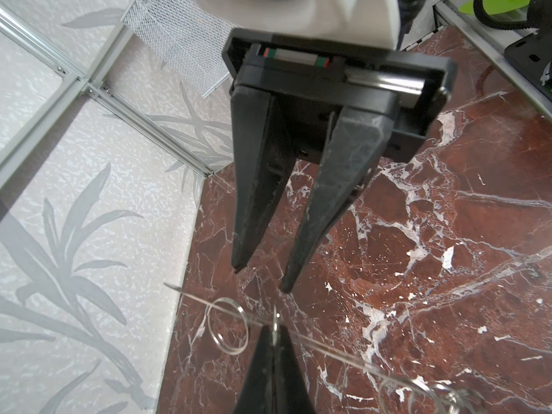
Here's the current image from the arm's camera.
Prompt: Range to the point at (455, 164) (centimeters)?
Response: approximately 32.3 centimeters

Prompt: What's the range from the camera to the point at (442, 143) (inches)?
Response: approximately 13.7 inches

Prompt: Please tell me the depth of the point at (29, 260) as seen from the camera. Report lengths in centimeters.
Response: approximately 41.8 centimeters

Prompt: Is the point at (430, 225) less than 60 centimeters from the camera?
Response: yes

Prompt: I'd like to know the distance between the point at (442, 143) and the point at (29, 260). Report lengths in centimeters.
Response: approximately 71.9 centimeters

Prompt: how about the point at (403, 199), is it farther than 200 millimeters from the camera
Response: yes

